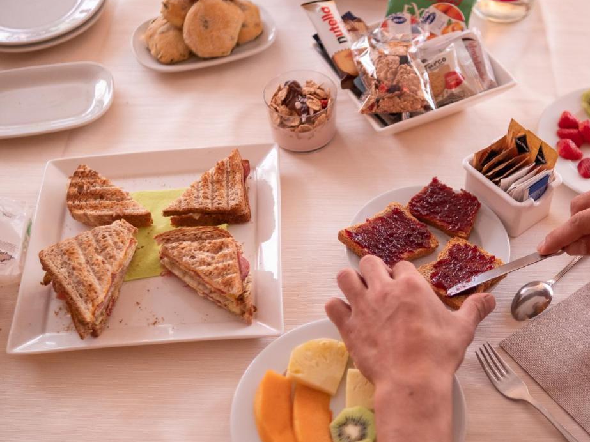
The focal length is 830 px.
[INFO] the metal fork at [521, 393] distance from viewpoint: 0.736 m
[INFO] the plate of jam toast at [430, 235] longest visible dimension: 0.163 m
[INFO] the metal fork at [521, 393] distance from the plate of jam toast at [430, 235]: 0.194 m
